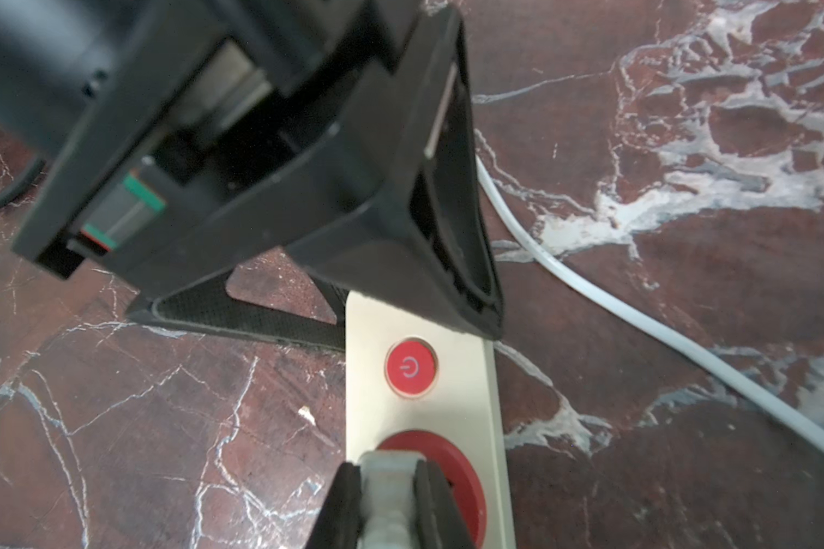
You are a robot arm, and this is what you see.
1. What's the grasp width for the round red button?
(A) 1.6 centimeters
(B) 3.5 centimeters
A
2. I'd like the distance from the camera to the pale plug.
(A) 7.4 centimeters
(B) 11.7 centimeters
A
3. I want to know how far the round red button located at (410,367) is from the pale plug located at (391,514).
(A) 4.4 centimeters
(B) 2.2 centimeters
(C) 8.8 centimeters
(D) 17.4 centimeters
A
